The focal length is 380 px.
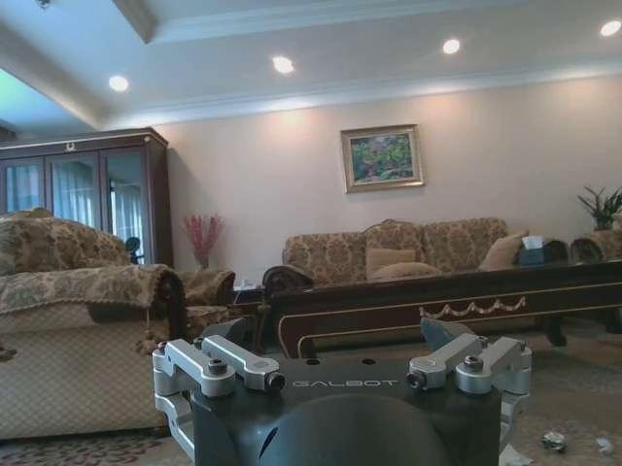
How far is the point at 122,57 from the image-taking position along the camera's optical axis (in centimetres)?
320.4

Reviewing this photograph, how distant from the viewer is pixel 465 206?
384.0 cm

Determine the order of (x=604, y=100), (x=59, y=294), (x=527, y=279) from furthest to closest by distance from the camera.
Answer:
(x=604, y=100) > (x=527, y=279) > (x=59, y=294)

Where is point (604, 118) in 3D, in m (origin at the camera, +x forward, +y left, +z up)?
(3.900, -2.997, 1.237)

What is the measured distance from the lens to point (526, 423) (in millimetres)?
1297

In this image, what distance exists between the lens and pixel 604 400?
142.8cm

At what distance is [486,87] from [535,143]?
2.501 ft

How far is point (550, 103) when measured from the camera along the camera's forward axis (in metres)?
3.937

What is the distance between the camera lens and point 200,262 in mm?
3679

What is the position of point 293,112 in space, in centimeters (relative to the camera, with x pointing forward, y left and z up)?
(401.2, 19.8, 133.2)

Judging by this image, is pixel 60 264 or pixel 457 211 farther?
pixel 457 211

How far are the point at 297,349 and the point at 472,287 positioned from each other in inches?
31.35

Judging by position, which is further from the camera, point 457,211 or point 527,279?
point 457,211

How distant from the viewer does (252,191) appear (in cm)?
393.4

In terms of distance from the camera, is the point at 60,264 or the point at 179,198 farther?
the point at 179,198

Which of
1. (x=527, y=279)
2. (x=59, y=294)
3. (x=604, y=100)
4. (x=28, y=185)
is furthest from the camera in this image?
(x=604, y=100)

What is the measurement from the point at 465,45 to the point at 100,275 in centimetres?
359.9

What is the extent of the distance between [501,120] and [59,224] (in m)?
3.980

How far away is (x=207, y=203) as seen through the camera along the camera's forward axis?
12.902ft

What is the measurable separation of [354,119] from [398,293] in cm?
277.3

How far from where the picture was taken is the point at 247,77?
3.702m

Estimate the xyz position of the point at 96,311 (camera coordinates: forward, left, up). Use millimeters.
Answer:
(1386, 789, -265)

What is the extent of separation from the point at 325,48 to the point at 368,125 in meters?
0.930
